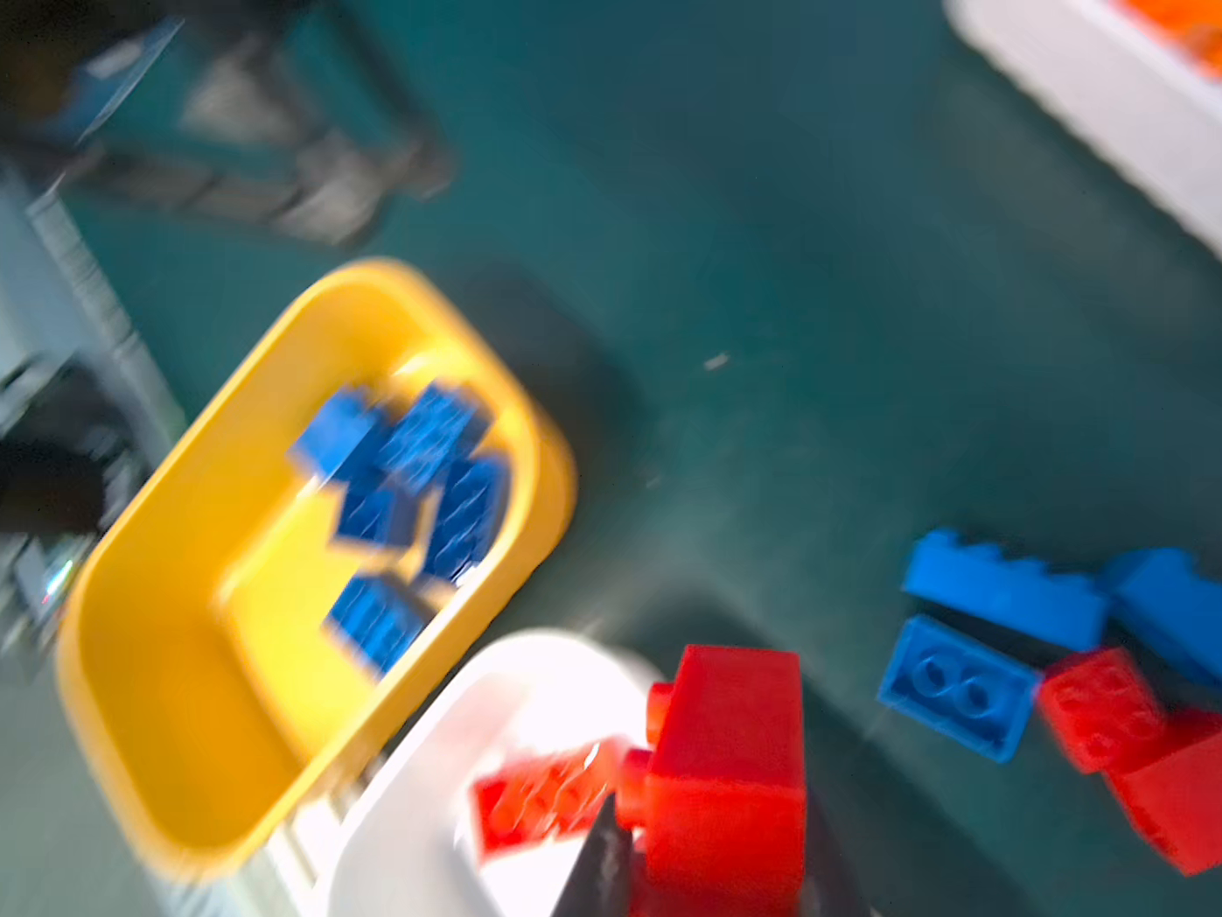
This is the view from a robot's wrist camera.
Does a rightward nudge carry the red block at (1105,716) away from the centre or toward the centre of the image?
Away from the centre

Is more or less of the red block at (1105,716) found on the photo's left half than on its right half?
Less

